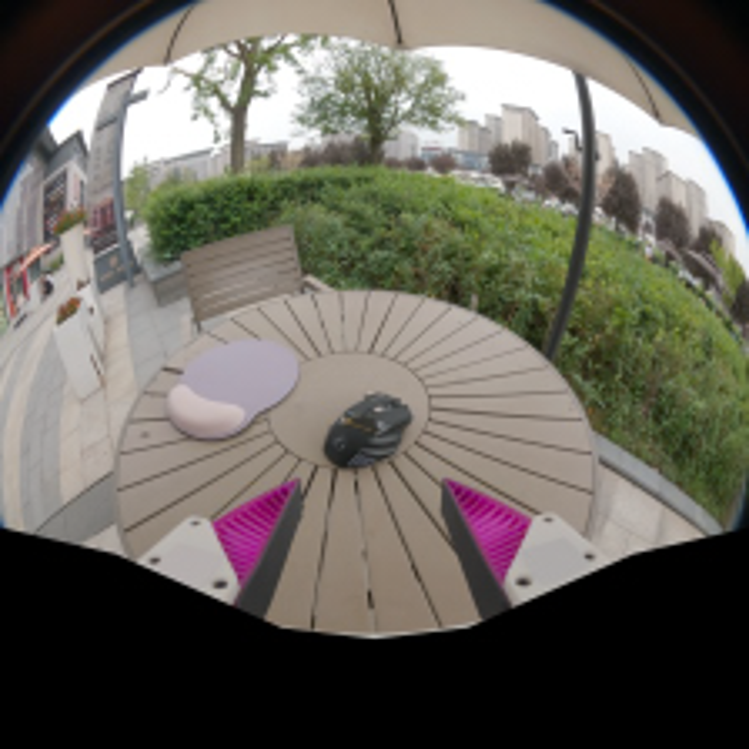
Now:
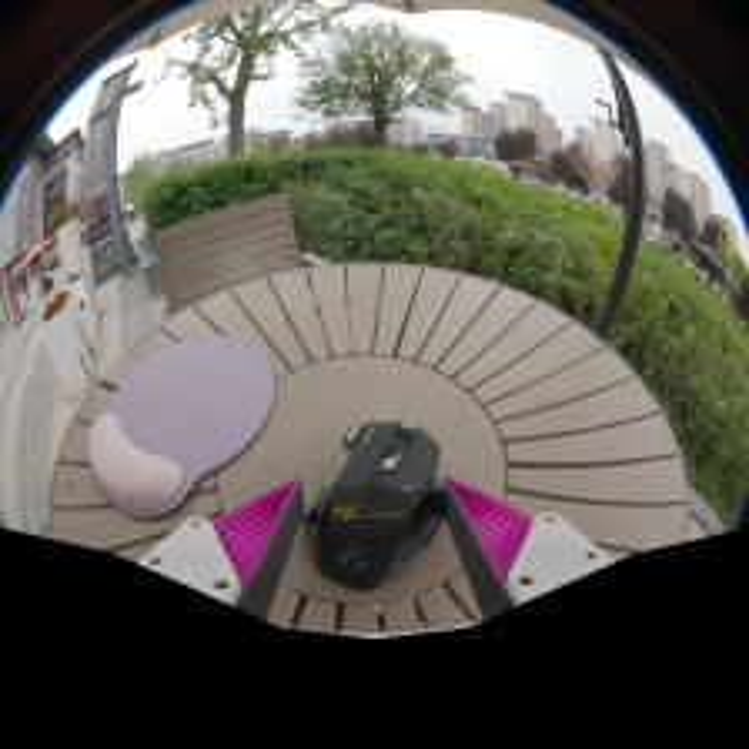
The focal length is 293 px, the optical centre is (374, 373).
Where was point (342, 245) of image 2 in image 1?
[338, 265]
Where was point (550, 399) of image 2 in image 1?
[468, 377]
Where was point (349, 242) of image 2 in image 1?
[343, 262]
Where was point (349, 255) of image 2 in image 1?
[343, 273]
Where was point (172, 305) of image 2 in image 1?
[195, 316]
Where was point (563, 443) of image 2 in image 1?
[472, 400]
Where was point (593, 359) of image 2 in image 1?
[513, 354]
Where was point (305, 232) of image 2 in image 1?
[304, 251]
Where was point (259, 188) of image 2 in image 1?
[260, 206]
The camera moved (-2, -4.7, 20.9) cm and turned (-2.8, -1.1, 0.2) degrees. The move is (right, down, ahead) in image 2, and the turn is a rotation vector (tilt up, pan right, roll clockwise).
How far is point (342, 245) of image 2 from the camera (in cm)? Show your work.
Same point in image 1: (338, 265)
Lens distortion: too large to triangulate
Estimated depth ≈ 219.3 cm
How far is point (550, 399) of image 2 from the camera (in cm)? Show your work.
Same point in image 1: (468, 377)
Lens distortion: too large to triangulate
Estimated depth ≈ 27.8 cm
